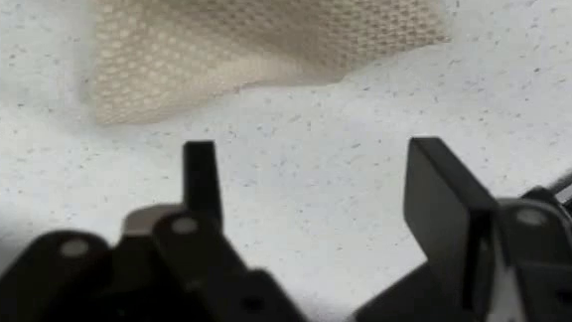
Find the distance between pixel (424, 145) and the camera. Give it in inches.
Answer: 6.7
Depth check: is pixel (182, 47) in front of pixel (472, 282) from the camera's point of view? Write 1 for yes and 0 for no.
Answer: 0
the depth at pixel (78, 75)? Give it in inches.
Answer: 12.4
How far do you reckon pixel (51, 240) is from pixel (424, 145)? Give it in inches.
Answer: 3.5
